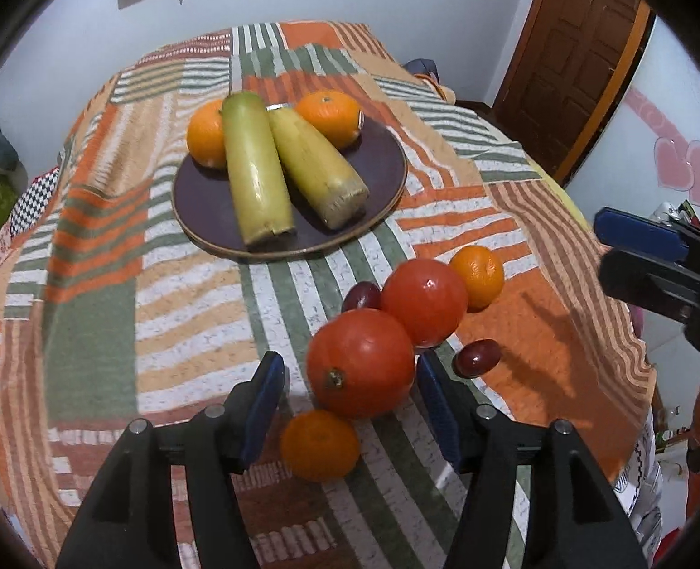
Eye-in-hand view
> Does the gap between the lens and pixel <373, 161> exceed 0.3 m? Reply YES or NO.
NO
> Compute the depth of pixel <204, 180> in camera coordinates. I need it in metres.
Its depth is about 0.193 m.
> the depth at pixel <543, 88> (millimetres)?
1153 mm or so.
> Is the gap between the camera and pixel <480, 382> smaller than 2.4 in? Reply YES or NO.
NO
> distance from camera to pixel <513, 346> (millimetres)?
149 mm or so.
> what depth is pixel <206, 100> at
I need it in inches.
Approximately 10.7 in.
